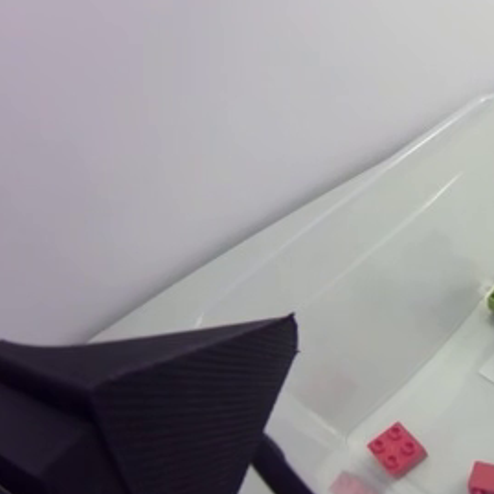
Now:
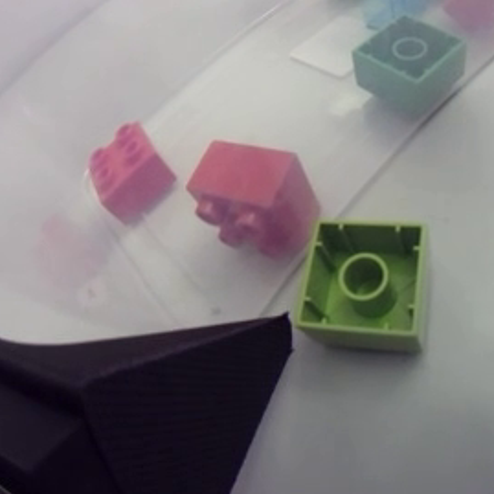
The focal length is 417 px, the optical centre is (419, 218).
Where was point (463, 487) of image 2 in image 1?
out of view
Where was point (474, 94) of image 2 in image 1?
out of view
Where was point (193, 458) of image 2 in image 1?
on the gripper
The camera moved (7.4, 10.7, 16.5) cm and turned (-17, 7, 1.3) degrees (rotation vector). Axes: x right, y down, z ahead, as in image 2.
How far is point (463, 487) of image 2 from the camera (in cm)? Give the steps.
Same point in image 1: out of view, so can't triangulate
Estimated depth: about 9.6 cm
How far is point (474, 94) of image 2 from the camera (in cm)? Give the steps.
Same point in image 1: out of view, so can't triangulate
Estimated depth: about 16.6 cm
